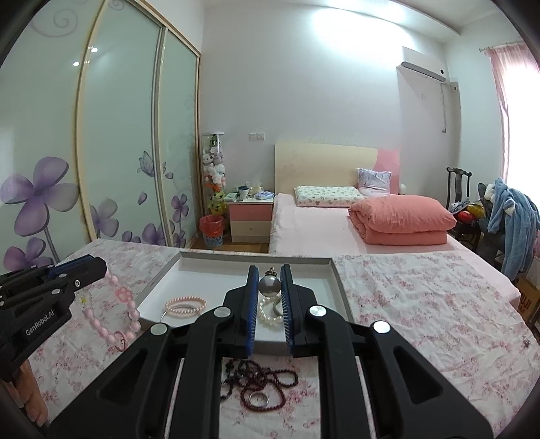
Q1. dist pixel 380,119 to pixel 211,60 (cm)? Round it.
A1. 214

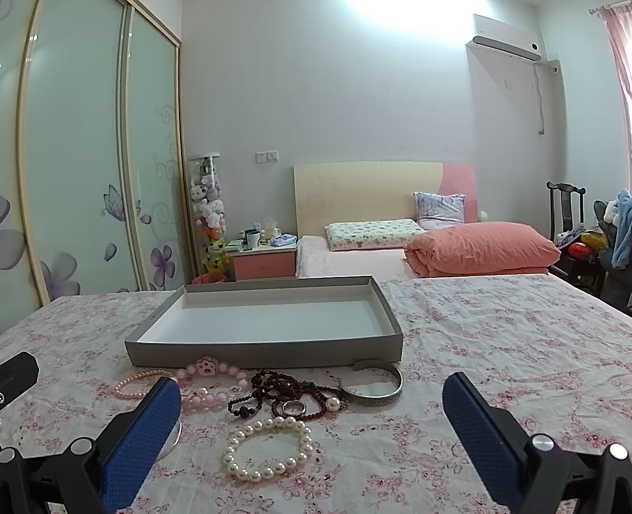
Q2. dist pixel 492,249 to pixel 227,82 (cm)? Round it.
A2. 221

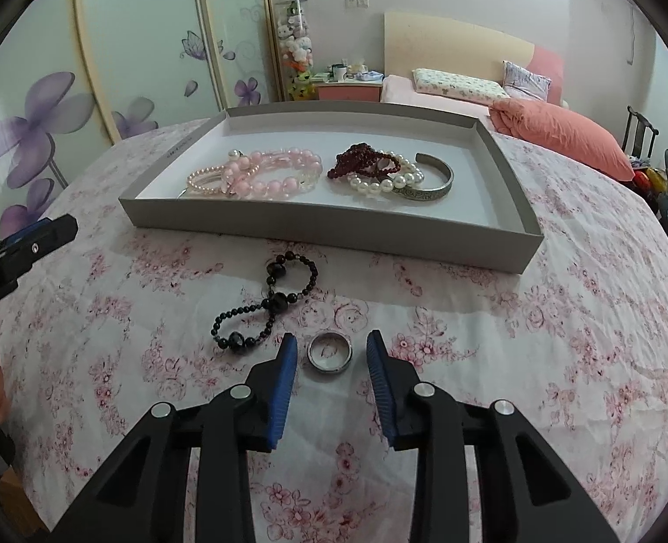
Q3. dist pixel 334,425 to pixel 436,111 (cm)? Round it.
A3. 31

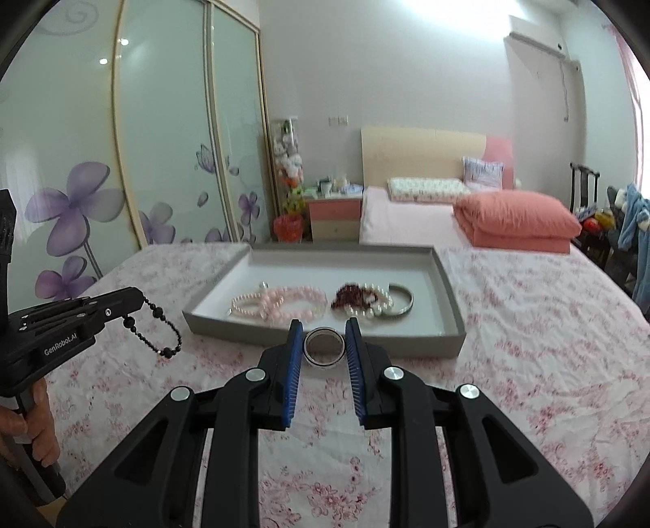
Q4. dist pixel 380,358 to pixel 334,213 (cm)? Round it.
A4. 202

